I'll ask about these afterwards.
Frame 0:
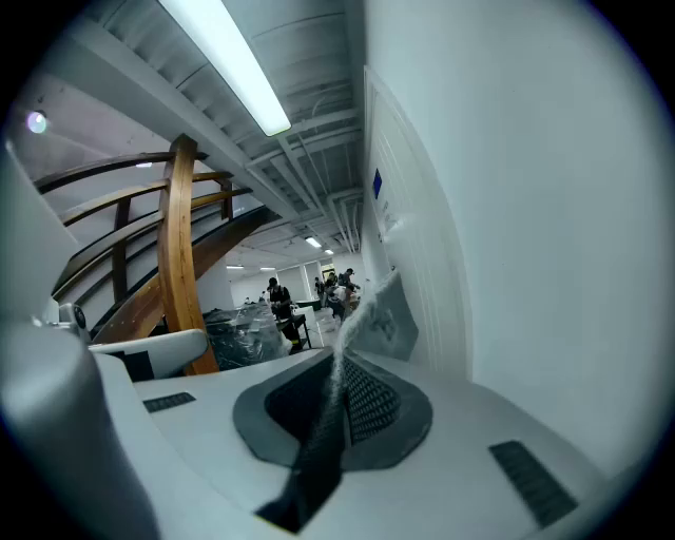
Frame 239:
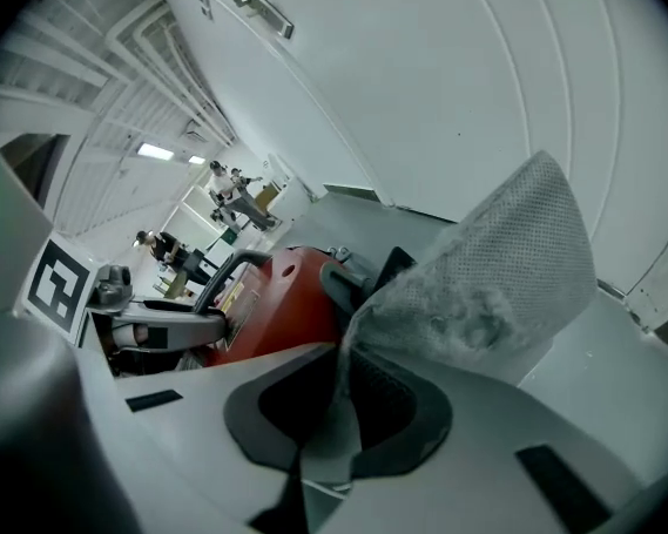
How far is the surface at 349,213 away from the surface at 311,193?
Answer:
About 1660 mm
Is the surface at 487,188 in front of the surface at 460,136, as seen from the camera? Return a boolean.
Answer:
False
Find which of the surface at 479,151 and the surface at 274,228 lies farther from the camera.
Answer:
The surface at 274,228
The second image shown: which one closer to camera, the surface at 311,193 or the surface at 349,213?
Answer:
The surface at 349,213
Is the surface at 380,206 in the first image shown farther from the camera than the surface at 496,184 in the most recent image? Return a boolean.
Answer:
True
